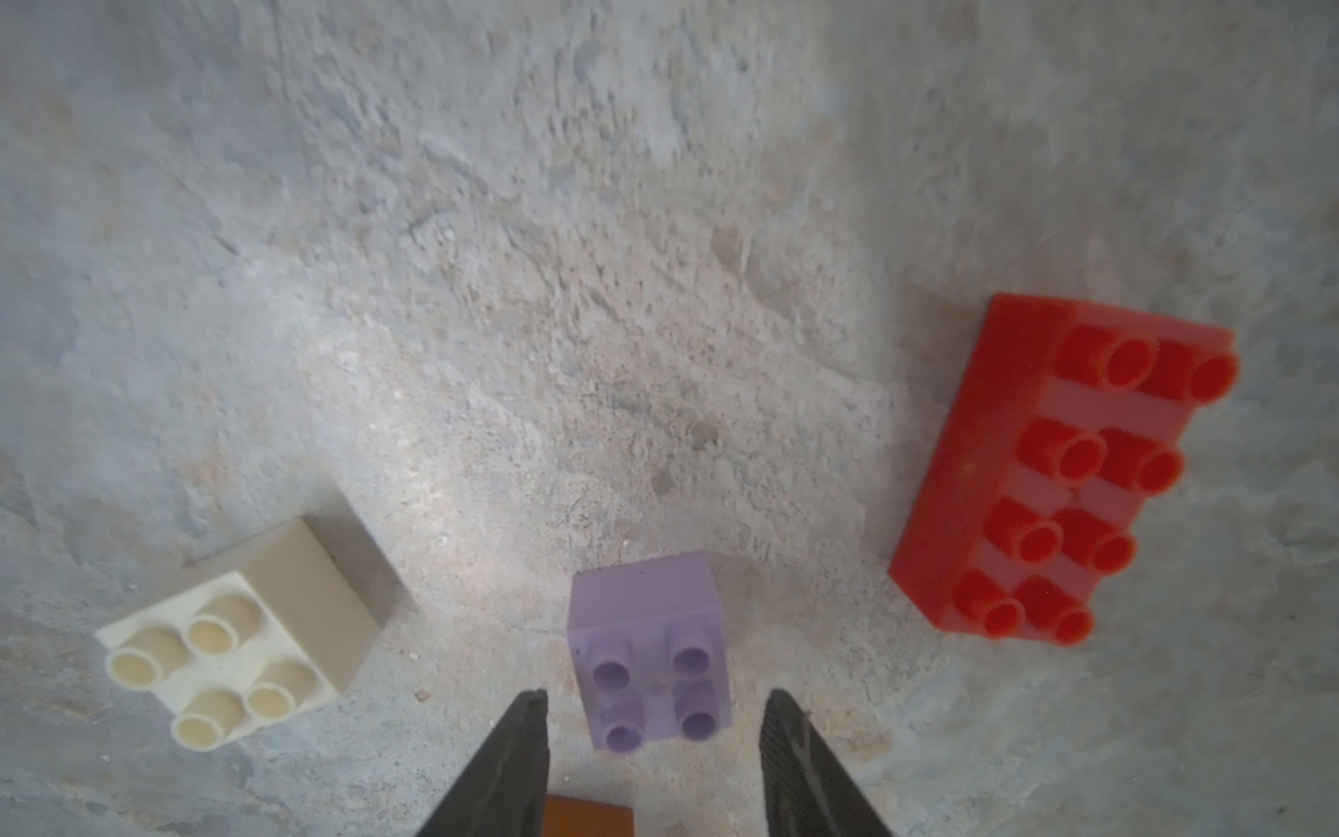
Input: Does the lilac square lego brick seen at <646, 653> fit in 20 mm of space side to side?
Output: no
Input: Length of the straight line joining the cream square brick seen at <238, 638> and the red oblong brick seen at <1056, 471>? (in millimetres) Leave out the unit.
Output: 152
